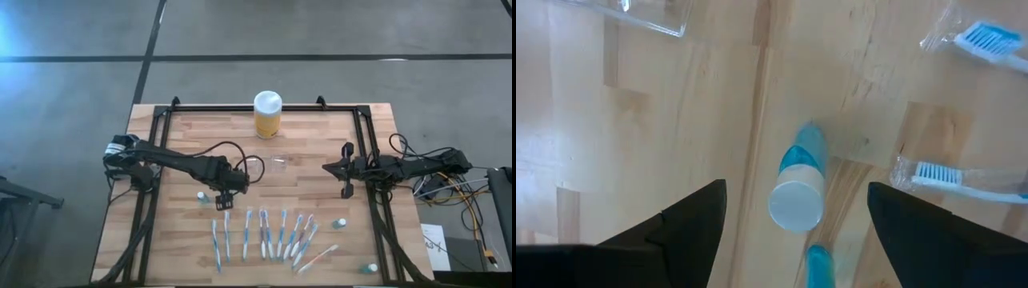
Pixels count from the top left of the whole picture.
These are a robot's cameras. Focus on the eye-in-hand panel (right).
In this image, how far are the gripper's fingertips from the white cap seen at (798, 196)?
I estimate 8mm.
